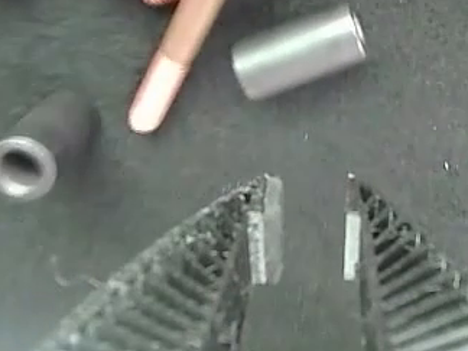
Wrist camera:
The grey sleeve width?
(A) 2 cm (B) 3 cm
(A) 2 cm
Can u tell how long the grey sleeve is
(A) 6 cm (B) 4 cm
(B) 4 cm
